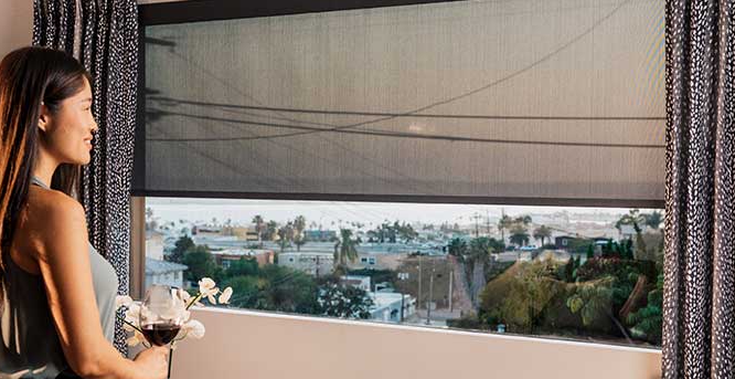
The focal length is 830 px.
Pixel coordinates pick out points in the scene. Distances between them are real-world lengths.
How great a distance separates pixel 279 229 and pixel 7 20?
173cm

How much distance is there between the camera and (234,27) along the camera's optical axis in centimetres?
357

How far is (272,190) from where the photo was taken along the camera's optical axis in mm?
3494

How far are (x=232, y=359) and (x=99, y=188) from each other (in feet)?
3.14

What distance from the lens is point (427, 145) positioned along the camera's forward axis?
3205 millimetres

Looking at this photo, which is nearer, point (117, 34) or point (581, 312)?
point (581, 312)

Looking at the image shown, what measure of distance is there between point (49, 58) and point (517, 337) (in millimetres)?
2017

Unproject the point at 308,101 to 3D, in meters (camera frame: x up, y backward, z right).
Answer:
(0.36, -3.44, -0.24)

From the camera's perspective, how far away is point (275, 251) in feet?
12.0

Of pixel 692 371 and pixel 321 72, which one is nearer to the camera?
pixel 692 371

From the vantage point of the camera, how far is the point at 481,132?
312 cm

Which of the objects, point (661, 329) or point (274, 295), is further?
point (274, 295)

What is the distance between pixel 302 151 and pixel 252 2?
0.67 m

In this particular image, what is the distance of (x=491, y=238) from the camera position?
3.23 m

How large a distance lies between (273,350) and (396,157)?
976mm

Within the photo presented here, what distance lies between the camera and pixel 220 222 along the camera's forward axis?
148 inches

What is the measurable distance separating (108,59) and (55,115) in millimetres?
2044

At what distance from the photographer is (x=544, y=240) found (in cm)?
315

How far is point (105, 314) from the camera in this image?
1.80 m

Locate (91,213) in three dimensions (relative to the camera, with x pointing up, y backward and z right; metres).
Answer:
(-0.11, -3.72, -1.23)

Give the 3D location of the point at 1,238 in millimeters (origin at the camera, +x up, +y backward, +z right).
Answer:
(-94, -1623, -712)
